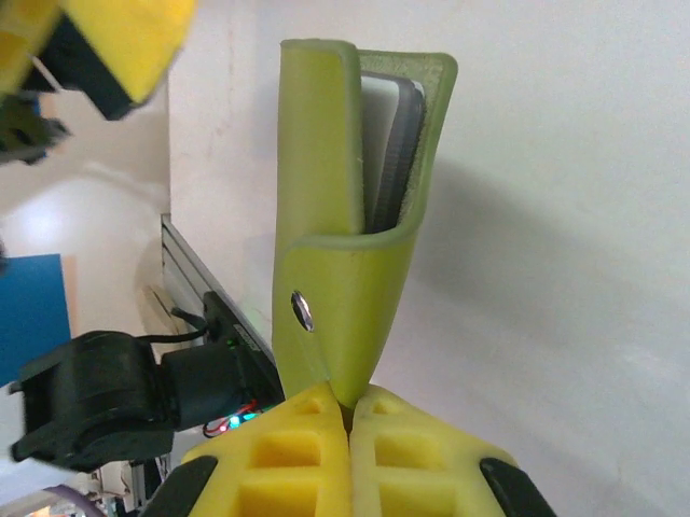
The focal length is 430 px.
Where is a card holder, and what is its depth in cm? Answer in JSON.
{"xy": [339, 275], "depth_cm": 7.6}
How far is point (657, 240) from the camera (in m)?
0.108
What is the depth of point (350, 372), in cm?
8.2
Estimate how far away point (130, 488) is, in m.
1.085
